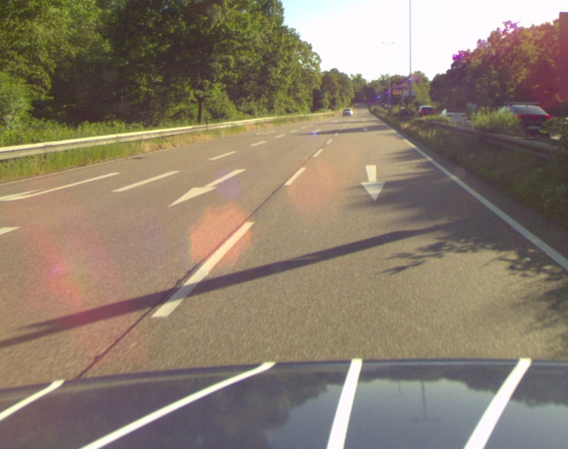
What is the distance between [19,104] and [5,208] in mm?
9908

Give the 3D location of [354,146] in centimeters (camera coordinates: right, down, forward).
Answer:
(293, -311, 1985)

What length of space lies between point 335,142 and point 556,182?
52.7ft

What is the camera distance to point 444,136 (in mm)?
17809

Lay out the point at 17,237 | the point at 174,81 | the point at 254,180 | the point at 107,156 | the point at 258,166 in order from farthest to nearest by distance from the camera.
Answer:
the point at 174,81, the point at 107,156, the point at 258,166, the point at 254,180, the point at 17,237

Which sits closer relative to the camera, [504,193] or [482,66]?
[504,193]

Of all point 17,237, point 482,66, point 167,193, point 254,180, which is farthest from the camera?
point 482,66

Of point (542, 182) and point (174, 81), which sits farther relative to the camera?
point (174, 81)

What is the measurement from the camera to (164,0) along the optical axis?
26253 millimetres

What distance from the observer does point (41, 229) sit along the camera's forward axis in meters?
8.20

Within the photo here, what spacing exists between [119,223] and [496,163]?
24.3 ft

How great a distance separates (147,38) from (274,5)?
3149 centimetres

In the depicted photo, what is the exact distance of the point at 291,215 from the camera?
8079mm

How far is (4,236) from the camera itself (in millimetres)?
7943

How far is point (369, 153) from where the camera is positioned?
17043 millimetres

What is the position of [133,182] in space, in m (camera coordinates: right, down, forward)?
(-3.56, -1.11, 12.87)

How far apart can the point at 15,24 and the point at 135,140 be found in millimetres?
16973

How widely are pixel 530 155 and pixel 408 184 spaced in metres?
2.59

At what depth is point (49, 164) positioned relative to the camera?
1459 cm

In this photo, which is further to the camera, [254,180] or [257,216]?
[254,180]

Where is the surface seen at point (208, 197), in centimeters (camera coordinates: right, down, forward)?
(-139, -58, 1012)

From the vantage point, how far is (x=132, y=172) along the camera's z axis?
49.1ft

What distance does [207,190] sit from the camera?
11.0 meters
